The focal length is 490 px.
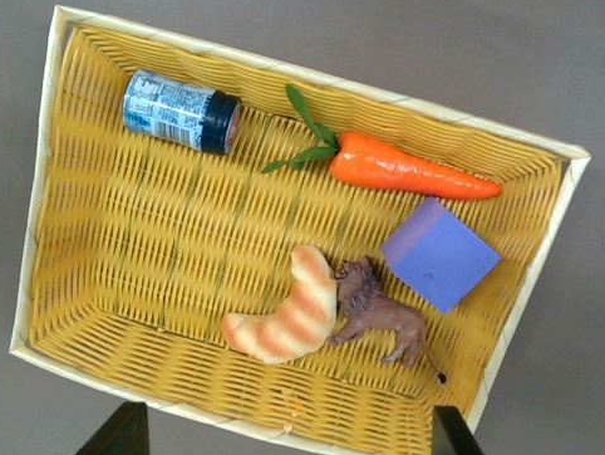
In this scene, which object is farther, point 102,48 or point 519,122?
point 519,122

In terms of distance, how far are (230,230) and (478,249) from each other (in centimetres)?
20.9

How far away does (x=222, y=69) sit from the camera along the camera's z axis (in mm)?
354

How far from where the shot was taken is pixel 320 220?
424 millimetres

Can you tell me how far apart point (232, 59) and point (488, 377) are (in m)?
0.305

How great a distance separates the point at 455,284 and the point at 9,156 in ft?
1.287

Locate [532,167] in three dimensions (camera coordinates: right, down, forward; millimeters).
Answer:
(177, -46, 364)

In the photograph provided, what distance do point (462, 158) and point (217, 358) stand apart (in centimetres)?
27.7

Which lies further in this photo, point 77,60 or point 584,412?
point 584,412

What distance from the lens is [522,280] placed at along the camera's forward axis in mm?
357

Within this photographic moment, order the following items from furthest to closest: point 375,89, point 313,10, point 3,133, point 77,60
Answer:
point 3,133 → point 313,10 → point 77,60 → point 375,89

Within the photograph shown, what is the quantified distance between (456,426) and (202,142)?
29.3cm

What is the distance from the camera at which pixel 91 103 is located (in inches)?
15.23

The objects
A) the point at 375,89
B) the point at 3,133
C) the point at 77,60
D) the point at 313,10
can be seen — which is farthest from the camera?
the point at 3,133

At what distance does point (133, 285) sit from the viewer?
44.8cm

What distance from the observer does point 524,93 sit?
15.37 inches

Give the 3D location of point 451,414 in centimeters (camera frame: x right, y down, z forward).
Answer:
(4.3, 5.3, 13.5)

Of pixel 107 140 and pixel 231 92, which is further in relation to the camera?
pixel 107 140

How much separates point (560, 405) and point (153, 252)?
0.406 meters

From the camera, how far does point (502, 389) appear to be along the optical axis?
1.459 feet

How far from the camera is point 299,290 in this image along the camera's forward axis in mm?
410

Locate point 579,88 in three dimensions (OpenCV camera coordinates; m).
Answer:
(0.226, -0.113, 0.386)

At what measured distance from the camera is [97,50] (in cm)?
36.9
